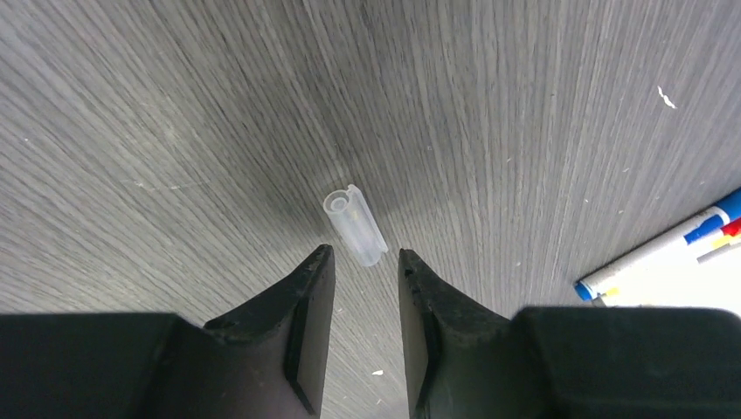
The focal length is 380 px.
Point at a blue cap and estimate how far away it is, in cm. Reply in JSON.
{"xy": [582, 291], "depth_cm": 28.2}
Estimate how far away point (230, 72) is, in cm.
10.0
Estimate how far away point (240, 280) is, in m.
0.158
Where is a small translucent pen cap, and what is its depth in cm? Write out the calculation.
Position in the image: (346, 207)
Edge pixels: (340, 234), (373, 218)
Span in pixels = √((373 - 340)² + (234 - 218)²) = 37 px
True span ≈ 1.5 cm
Depth = focal length · true span / span in pixels = 380 · 1.5 / 37 = 15.4 cm
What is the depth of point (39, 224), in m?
0.112
